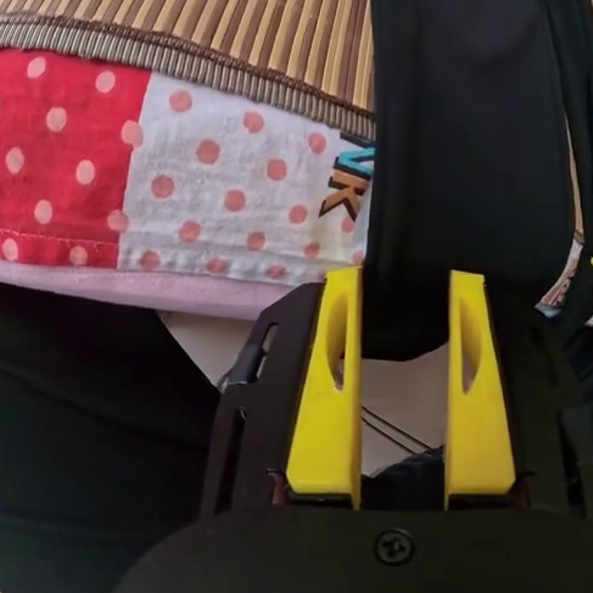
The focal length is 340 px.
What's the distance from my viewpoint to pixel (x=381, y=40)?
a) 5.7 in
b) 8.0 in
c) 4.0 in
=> a) 5.7 in
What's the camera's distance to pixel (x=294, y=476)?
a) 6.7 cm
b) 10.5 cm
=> a) 6.7 cm
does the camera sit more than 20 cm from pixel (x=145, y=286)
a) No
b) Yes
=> a) No
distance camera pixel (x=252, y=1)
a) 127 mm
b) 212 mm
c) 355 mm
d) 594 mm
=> a) 127 mm
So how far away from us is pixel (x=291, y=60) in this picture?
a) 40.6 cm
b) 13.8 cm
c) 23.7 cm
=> b) 13.8 cm
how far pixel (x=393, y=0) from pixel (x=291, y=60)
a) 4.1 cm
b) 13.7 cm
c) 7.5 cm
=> c) 7.5 cm
